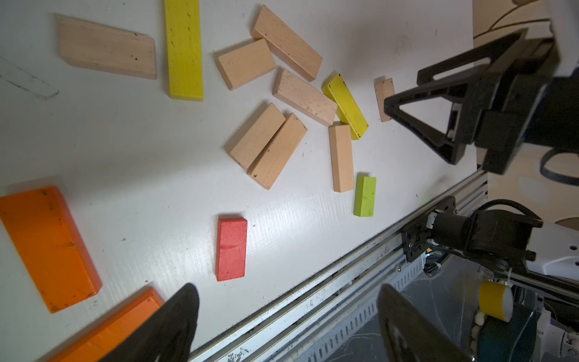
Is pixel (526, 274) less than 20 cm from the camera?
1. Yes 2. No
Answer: 2. No
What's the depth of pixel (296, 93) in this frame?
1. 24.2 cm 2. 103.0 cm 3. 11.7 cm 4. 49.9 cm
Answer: 1. 24.2 cm
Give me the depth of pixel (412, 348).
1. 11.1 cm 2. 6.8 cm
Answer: 2. 6.8 cm
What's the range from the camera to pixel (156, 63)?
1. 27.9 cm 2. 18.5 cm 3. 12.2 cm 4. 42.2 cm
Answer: 2. 18.5 cm
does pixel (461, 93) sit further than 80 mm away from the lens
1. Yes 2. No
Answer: 1. Yes
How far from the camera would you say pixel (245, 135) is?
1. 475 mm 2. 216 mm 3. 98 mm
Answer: 2. 216 mm
